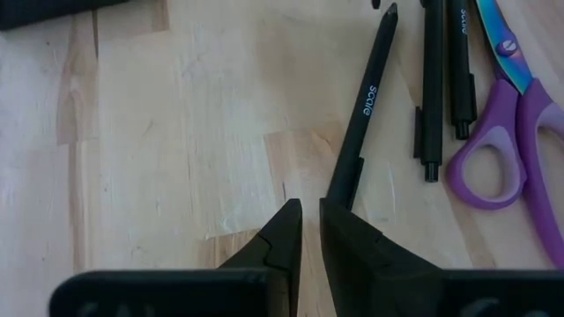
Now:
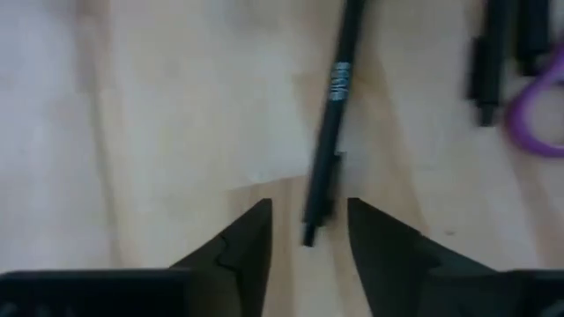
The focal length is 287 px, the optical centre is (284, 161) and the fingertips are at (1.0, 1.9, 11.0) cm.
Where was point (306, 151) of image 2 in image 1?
[275, 203]
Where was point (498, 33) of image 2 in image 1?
[435, 104]
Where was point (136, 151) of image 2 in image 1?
[110, 201]
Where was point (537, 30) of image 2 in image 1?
[466, 103]
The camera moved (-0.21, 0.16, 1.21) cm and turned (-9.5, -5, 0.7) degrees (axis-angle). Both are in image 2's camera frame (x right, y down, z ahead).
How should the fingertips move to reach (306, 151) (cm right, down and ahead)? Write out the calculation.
Same point in image 1: (275, 203)
Lens distortion: small
Corrected for the turn = (275, 203) rotated by (9.5, 5, -0.7) degrees = (300, 155)
Parallax in x = 300 - 306 = -6 px, too small to triangulate
Depth by eye ≈ 13.4 cm
Right of the camera = (x - centre x) × depth / focal length = (306 - 284) × 13.4 / 287 = 1.0 cm
Down from the camera = (y - centre y) × depth / focal length = (151 - 161) × 13.4 / 287 = -0.5 cm
Offset = (right, down, depth) - fingertips = (1.0, -0.5, 13.4) - (1.0, 1.9, 11.0) = (0.0, -2.4, 2.4) cm
Between the fingers? no
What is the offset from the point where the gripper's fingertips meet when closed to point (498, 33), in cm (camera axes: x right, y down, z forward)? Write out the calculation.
Same point in image 1: (435, 104)
Lens distortion: small
Corrected for the turn = (435, 104) rotated by (9.5, 5, -0.7) degrees = (476, 45)
Parallax in x = 476 - 498 = -22 px
Pixels from centre = 476 - 284 = 192 px
Depth = (focal length × move right - pixels from centre × move ahead) / parallax = (287 × (-0.21) - 192 × 1.21) / (-22) = (-60.27 - 232.32) / (-22) = -292.59 / (-22) = 13.3 cm
Right of the camera ≈ 10.1 cm
Down from the camera ≈ -6.1 cm
Offset = (right, down, depth) - fingertips = (10.1, -6.1, 13.3) - (1.0, 1.9, 11.0) = (9.1, -8.0, 2.3) cm
Between the fingers? no
